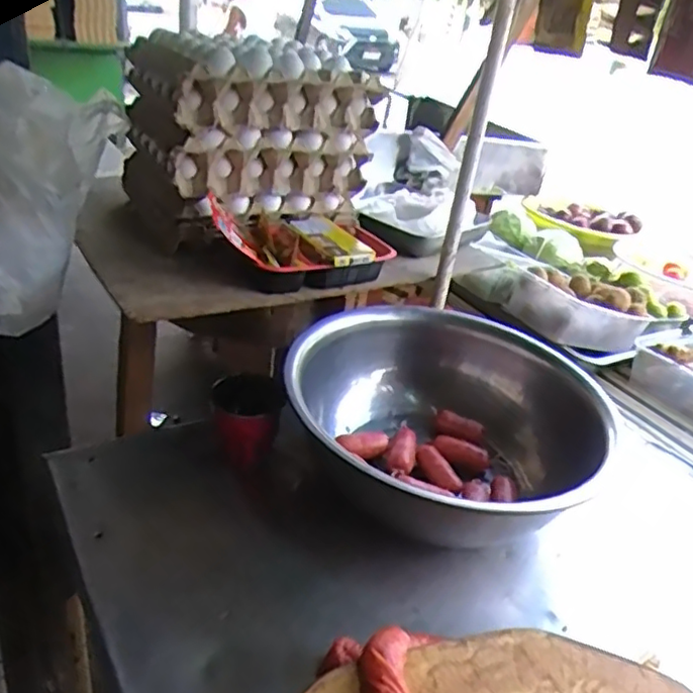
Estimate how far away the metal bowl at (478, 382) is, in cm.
77.9
